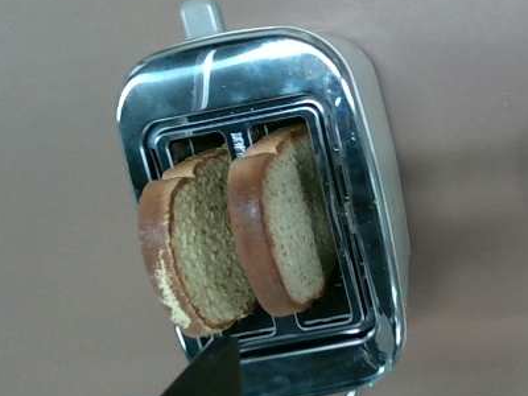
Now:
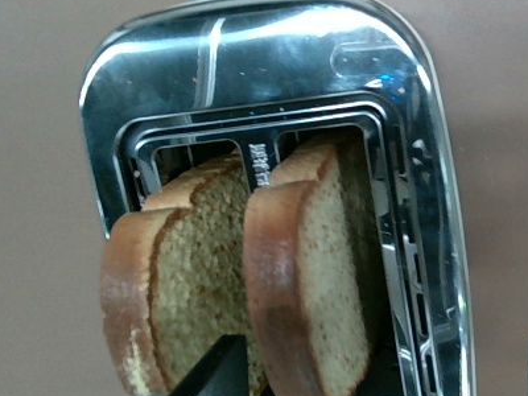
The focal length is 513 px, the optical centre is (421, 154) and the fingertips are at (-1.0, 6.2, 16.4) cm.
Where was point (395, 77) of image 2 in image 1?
[323, 82]
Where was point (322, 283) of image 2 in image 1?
[281, 219]
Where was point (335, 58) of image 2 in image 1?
[284, 72]
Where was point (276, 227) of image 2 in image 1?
[248, 179]
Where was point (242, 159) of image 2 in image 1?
[227, 144]
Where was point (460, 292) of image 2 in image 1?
[382, 228]
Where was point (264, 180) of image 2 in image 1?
[241, 155]
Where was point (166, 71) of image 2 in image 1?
[174, 88]
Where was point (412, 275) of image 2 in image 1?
[349, 220]
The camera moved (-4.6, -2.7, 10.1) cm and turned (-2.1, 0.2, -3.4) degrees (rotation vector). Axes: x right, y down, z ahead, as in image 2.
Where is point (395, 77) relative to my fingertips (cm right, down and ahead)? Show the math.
Match in image 1: (323, 82)
Lens distortion: small
Without the rotation = (323, 82) rotated by (2.1, -0.2, 3.4) degrees = (326, 57)
Disparity in x = 326 - 395 = -69 px
Pixels from centre = 326 - 421 = -95 px
Depth = (focal length × move right - pixels from centre × move ahead) / disparity = (513 × (-4.6) - (-95) × 10.1) / (-69) = (-2359.8 - (-959.5)) / (-69) = -1400.3 / (-69) = 20.3 cm
Right of the camera = (x - centre x) × depth / focal length = (395 - 421) × 20.3 / 513 = -1.0 cm
Down from the camera = (y - centre y) × depth / focal length = (77 - 154) × 20.3 / 513 = -3.0 cm
Offset = (right, down, depth) - fingertips = (-1.0, -3.0, 20.3) - (-1.0, 6.2, 16.4) = (0.0, -9.2, 3.9) cm
Would closing now pinch that exact spot? no
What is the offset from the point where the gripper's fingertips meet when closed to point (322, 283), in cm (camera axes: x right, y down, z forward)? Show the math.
Match in image 1: (281, 219)
Lens distortion: small
Without the rotation = (281, 219) rotated by (2.1, -0.2, 3.4) degrees = (277, 192)
Disparity in y = 192 - 283 = -91 px
Pixels from centre = 192 - 154 = 38 px
Depth = (focal length × move down - pixels from centre × move ahead) / disparity = (513 × (-2.7) - 38 × 10.1) / (-91) = (-1385.1 - 383.8) / (-91) = -1768.9 / (-91) = 19.4 cm
Right of the camera = (x - centre x) × depth / focal length = (322 - 421) × 19.4 / 513 = -3.7 cm
Down from the camera = (y - centre y) × depth / focal length = (283 - 154) × 19.4 / 513 = 4.9 cm
Offset = (right, down, depth) - fingertips = (-3.7, 4.9, 19.4) - (-1.0, 6.2, 16.4) = (-2.7, -1.3, 3.0) cm
Would closing now pinch that exact spot? no
